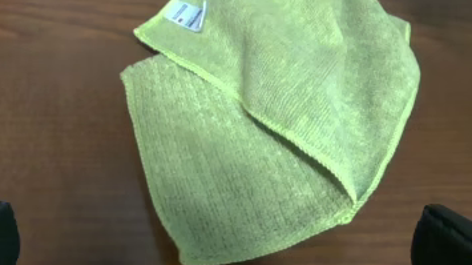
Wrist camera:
The gap from the gripper tips to the cloth located at (271, 97) is around 0.183 m.
Lining my fingers up with the tag takes a sideways move of 0.021 m left.
